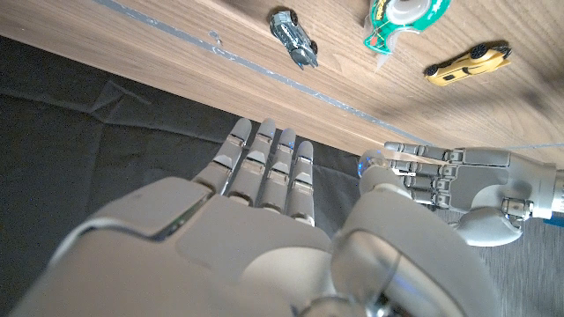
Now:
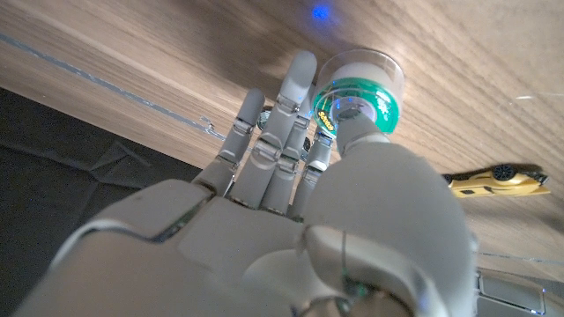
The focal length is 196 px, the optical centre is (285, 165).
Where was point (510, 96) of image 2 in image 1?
out of view
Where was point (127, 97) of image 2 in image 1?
[128, 15]
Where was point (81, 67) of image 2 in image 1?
out of view
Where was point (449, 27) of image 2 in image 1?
out of view
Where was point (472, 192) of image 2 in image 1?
[453, 77]
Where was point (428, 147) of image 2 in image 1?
[422, 35]
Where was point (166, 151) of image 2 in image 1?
[164, 86]
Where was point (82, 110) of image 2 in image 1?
[69, 42]
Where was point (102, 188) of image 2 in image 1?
[109, 129]
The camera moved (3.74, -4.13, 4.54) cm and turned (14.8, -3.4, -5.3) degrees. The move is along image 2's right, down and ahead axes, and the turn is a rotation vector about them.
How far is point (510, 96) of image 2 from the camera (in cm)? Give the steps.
In image 1: out of view, so can't triangulate
Estimated depth ≈ 11.2 cm
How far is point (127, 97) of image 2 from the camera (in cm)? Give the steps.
In image 1: (128, 15)
Lens distortion: small, but non-square pixels can throw off triangulation
Estimated depth ≈ 26.3 cm
